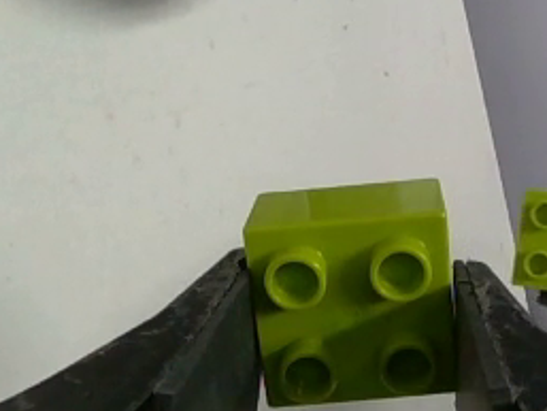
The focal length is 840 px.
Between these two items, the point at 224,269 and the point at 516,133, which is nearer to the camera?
the point at 224,269

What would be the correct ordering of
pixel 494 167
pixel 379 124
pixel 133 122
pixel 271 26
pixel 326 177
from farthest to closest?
pixel 494 167 > pixel 379 124 > pixel 326 177 > pixel 271 26 > pixel 133 122

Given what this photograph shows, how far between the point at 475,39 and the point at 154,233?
444 millimetres

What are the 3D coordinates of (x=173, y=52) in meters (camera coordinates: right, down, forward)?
(-0.044, -0.070, 0.387)

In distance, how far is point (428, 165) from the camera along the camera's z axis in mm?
588

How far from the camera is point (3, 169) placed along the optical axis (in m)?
0.31

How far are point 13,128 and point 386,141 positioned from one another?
279 mm

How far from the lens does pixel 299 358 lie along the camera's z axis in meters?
0.14

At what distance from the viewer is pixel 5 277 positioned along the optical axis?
0.31m

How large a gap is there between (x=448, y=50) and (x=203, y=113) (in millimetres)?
291

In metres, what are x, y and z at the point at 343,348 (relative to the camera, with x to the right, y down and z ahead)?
(0.012, 0.023, 0.138)

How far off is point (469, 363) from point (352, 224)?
3.2 cm

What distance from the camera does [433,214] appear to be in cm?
13.2

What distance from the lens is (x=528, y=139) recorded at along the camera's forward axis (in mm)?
726

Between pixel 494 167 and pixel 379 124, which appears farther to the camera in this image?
pixel 494 167

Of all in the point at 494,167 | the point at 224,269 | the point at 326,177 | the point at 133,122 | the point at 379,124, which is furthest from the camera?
the point at 494,167

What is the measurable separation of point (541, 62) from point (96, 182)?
0.47m

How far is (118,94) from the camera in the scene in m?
0.36

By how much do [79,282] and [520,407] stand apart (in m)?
0.28

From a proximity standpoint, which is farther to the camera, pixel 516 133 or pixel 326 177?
pixel 516 133

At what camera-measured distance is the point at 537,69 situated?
27.53 inches

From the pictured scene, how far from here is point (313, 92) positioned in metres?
0.48

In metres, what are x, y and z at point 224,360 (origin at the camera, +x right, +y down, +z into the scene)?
(-0.006, 0.020, 0.109)
